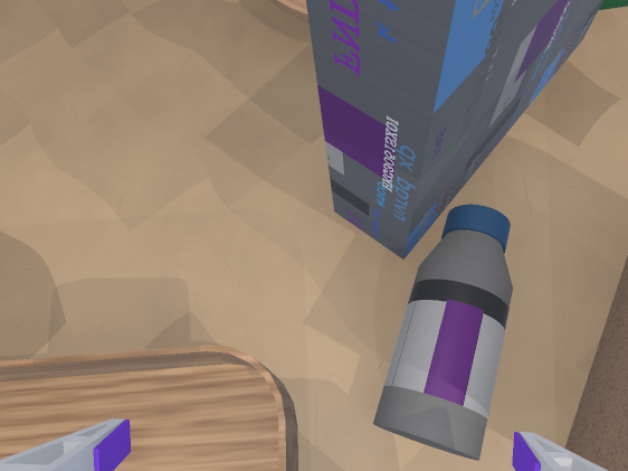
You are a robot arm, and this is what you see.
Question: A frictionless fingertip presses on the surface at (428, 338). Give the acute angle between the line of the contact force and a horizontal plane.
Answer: 62°

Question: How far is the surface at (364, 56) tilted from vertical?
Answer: 0°

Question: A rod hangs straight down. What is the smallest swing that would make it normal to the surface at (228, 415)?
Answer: 0°

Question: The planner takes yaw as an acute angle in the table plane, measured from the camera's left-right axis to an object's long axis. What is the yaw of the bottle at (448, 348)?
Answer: 70°

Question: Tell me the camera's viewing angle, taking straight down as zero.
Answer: 27°

